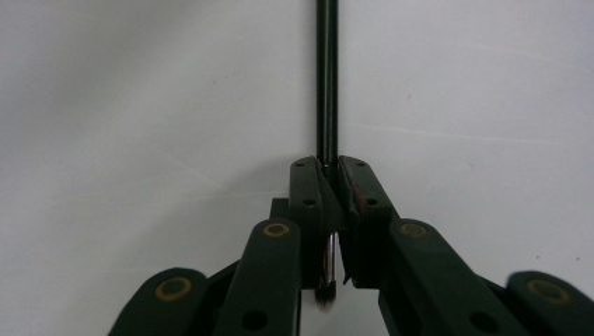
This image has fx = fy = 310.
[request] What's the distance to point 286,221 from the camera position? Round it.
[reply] ~3 inches
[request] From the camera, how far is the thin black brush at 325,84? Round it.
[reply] ~4 inches
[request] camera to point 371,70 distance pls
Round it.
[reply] ~4 inches
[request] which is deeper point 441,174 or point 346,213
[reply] point 441,174
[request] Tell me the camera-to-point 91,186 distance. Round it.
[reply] ~4 inches
